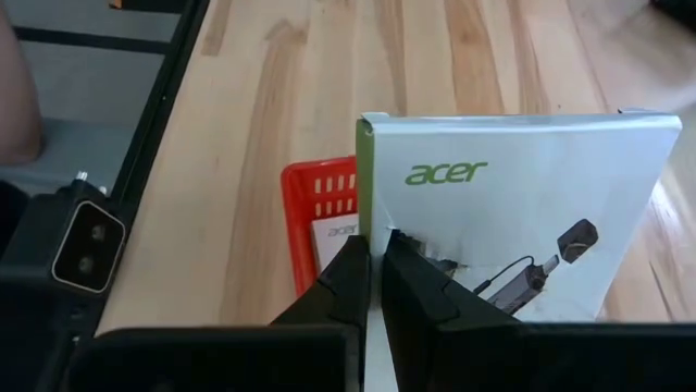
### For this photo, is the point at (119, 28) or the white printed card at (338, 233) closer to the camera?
white printed card at (338, 233)

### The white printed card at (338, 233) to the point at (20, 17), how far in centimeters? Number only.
140.4

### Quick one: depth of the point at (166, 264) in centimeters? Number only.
22.0

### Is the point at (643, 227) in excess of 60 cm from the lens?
No

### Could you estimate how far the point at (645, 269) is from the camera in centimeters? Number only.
24.8

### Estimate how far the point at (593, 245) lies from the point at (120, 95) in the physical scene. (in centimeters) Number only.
112.9

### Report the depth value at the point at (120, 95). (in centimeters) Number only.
95.7

